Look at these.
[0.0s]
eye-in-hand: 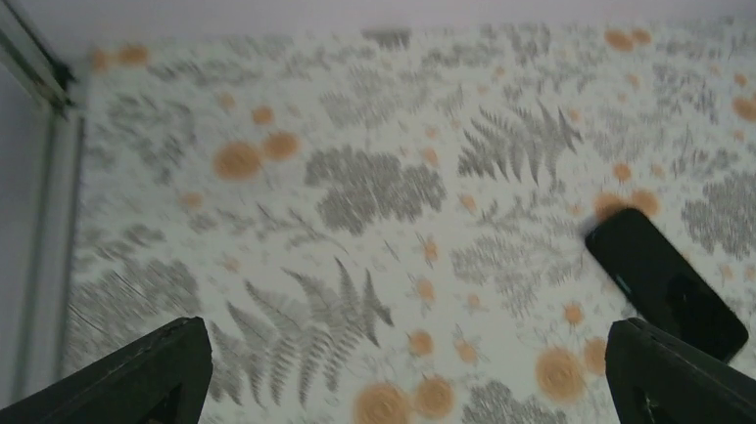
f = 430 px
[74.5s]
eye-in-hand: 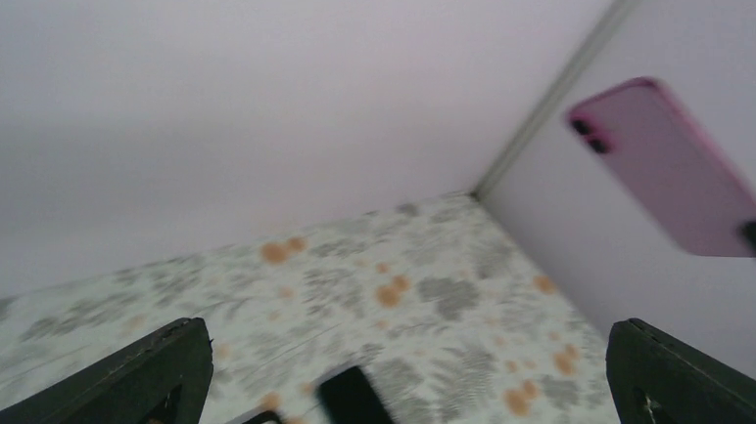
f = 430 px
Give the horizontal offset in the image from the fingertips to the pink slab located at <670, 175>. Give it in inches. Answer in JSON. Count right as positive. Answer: {"right_in": 6.4}
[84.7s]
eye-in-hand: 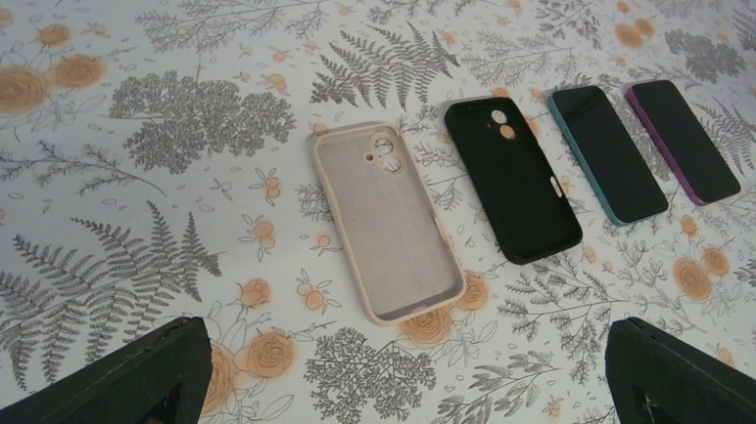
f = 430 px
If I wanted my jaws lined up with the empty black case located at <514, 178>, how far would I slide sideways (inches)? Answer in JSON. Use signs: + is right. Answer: {"right_in": 3.7}
